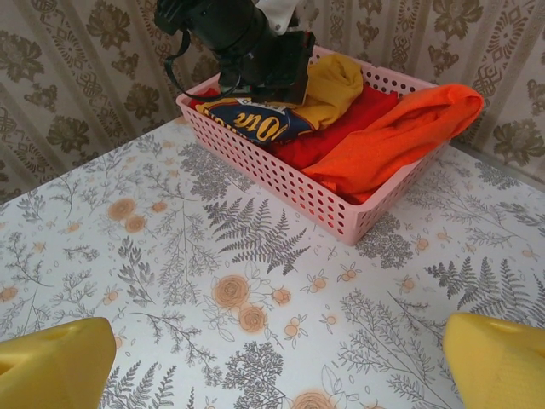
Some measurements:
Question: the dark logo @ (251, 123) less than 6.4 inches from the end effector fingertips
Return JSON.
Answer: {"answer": false}

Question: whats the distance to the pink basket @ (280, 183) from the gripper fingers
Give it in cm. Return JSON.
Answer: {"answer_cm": 33.0}

